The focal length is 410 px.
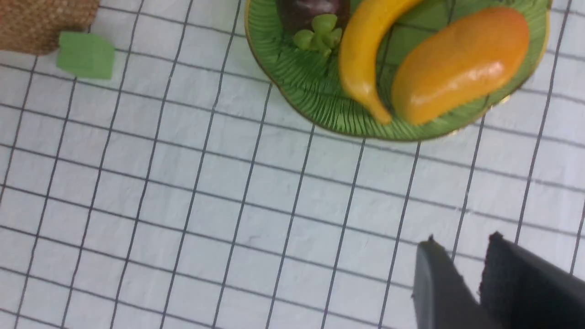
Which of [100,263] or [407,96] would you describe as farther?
[100,263]

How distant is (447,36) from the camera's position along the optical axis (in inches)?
12.57

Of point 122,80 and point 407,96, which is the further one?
point 122,80

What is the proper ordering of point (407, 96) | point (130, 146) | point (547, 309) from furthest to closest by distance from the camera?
point (130, 146)
point (407, 96)
point (547, 309)

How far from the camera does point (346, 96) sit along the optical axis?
0.360m

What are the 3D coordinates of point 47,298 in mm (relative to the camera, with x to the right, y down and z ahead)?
(-247, 123, 404)

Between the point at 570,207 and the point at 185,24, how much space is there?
15.17 inches

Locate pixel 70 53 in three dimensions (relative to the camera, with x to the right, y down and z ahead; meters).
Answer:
(-0.210, -0.108, 0.378)

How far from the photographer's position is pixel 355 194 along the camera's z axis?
0.375 meters

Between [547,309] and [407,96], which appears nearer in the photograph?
[547,309]

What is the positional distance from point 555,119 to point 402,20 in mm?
157

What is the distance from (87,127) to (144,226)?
0.115 metres

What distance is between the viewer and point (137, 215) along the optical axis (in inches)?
15.70

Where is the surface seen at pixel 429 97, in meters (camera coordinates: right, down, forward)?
(0.096, -0.056, 0.313)

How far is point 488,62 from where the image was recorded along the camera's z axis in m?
0.304

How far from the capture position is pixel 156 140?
402mm

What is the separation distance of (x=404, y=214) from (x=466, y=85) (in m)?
0.122

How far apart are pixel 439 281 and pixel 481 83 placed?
0.258m

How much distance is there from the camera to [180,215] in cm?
39.4

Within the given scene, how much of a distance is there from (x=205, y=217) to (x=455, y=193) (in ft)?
0.749

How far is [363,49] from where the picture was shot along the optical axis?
0.337m

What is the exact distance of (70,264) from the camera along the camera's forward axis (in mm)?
403

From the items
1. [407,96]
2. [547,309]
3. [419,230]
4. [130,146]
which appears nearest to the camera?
[547,309]
